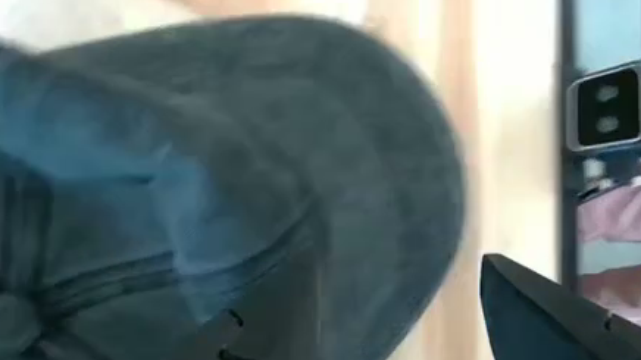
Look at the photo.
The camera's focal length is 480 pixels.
hey which is further back, the crown seen at 65,244 or the point at 387,30 The point at 387,30
Is the point at 560,93 set back farther from the camera than the point at 5,243? (Y/N) Y
What is the Euclidean distance between the crown seen at 65,244 and the point at 560,93 in centimeters? Roughly 27.6 cm
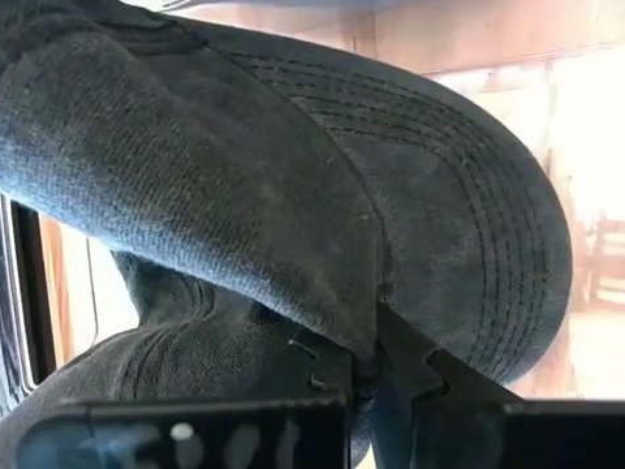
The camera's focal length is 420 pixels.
hey which is further back, the point at 581,322 or the point at 72,280 The point at 72,280
Is the point at 517,46 set back farther from the camera than the point at 412,378? (Y/N) Y
What is the Euclidean distance between the point at 624,326 and the point at 412,378 in centimeters? Roughly 13.6 cm
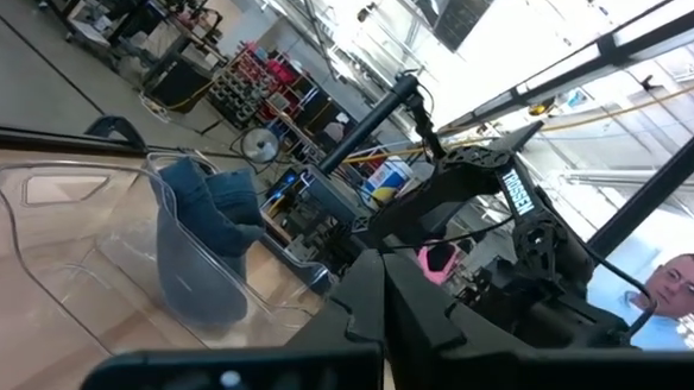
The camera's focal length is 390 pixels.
hey which is further back, the point at 273,8 or the point at 544,228 The point at 273,8
Is the point at 1,372 set back farther from the camera than the point at 18,193? (Y/N) N
What is the Euclidean distance between the point at 372,46 and the point at 18,193 in centimeters? Roughly 443.0 cm
